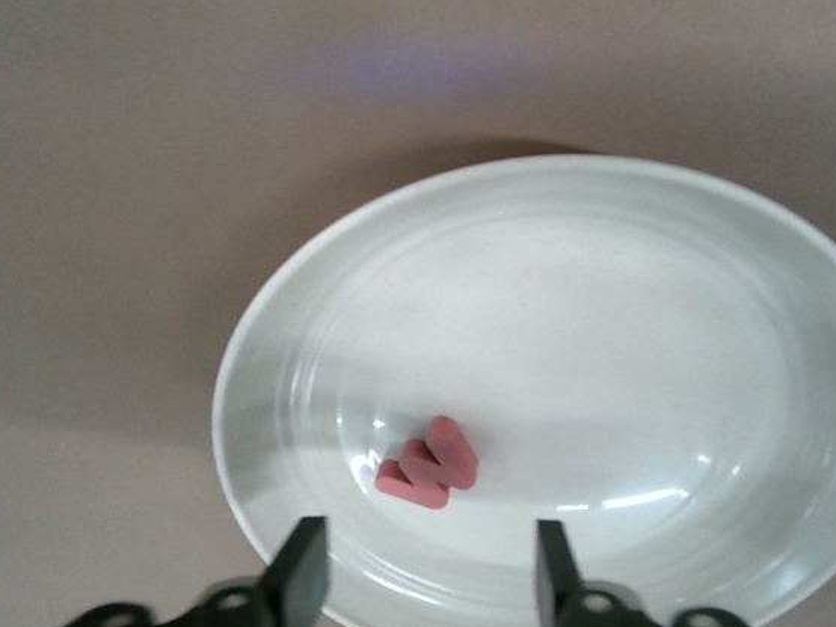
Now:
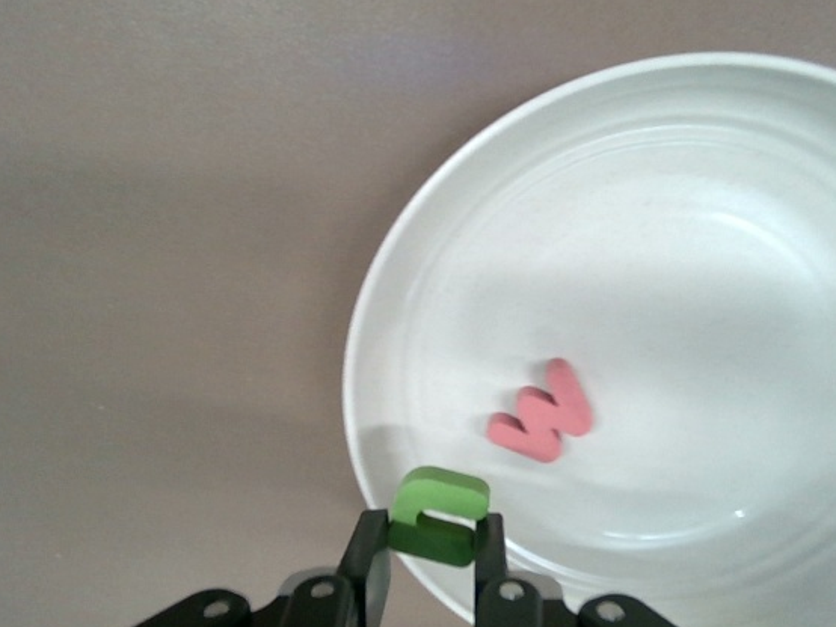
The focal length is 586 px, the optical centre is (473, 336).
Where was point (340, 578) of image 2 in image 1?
on the gripper
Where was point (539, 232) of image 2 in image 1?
[415, 301]
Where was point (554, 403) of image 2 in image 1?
[440, 456]
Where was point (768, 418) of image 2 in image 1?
[655, 475]
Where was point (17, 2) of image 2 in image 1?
out of view
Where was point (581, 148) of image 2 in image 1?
[452, 225]
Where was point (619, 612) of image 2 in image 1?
on the gripper
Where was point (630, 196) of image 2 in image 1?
[511, 270]
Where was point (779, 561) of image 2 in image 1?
[659, 594]
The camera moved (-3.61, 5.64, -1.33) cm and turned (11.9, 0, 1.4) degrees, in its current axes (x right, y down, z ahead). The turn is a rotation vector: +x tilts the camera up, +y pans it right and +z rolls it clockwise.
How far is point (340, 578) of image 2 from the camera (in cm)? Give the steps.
In image 1: it moves with the camera, so can't triangulate
Depth by eye ≈ 12.2 cm
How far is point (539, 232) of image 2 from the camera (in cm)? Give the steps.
In image 1: (415, 301)
Lens distortion: small
With the camera's turn undone = (415, 301) rotated by (-11.9, 0, -1.4) degrees = (415, 425)
Shift in y = 425 − 232 = 193 px
Pixels from centre = 425 − 336 = 89 px
Depth = (focal length × move down − pixels from centre × move ahead) / shift = (586 × 5.64 − 89 × (-1.33)) / 193 = (3305.04 − (-118.37)) / 193 = 3423.41 / 193 = 17.7 cm
